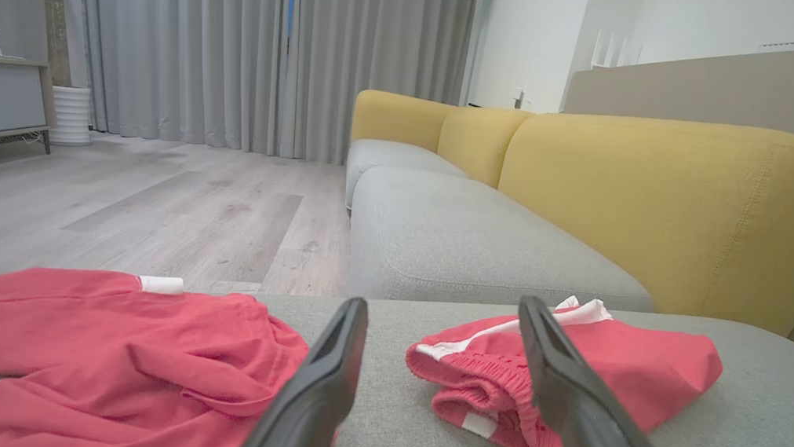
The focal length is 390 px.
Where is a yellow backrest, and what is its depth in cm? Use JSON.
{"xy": [710, 205], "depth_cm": 71.6}
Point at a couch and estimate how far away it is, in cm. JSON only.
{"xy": [657, 215], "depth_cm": 82.5}
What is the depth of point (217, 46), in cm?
290.6
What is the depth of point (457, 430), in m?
0.254
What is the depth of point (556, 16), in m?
1.895
